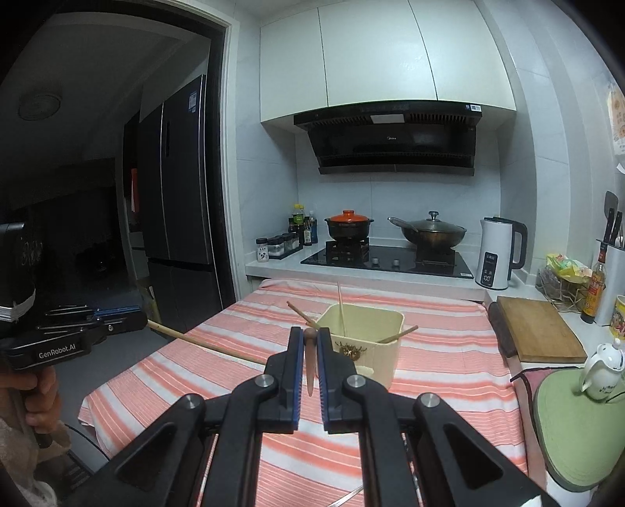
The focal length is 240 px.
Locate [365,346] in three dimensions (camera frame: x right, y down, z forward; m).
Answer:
(0.096, 0.131, 0.387)

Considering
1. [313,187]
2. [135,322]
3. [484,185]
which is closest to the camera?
[135,322]

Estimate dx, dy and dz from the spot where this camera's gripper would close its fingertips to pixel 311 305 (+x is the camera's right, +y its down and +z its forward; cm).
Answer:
(0.8, 8.2, 67.0)

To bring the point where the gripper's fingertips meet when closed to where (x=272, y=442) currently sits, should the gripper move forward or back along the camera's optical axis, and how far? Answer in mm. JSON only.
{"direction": "forward", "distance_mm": 184}

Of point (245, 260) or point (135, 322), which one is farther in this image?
point (245, 260)

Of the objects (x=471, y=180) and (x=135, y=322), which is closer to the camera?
(x=135, y=322)

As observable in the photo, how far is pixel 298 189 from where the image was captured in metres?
1.512

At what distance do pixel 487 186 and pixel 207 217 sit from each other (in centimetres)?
149.6

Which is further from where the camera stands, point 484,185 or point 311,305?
point 484,185

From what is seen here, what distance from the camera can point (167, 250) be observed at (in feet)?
4.399

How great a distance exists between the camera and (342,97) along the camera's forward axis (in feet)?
2.864

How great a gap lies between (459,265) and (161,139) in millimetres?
1774

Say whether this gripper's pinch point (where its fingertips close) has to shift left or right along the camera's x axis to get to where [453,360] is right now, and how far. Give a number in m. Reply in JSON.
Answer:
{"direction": "right", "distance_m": 0.333}

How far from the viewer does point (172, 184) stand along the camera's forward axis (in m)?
1.149

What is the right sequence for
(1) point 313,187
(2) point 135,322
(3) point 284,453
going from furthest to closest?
1. (1) point 313,187
2. (3) point 284,453
3. (2) point 135,322

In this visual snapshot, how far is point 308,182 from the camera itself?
4.825 feet

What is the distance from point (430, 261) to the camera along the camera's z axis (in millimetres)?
965

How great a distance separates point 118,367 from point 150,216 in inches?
49.87

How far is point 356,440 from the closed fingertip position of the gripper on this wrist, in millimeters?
309

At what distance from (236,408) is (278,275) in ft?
3.216

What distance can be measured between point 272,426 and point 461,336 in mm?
643

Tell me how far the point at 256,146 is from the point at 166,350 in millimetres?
1008

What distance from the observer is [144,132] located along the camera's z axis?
119.4cm

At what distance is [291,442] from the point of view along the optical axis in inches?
12.35

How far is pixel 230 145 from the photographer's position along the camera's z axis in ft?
3.011

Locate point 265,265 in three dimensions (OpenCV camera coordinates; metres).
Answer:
(-0.195, -0.018, 1.078)

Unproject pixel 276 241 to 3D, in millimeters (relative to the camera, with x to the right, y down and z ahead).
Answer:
(-156, -139, 1173)
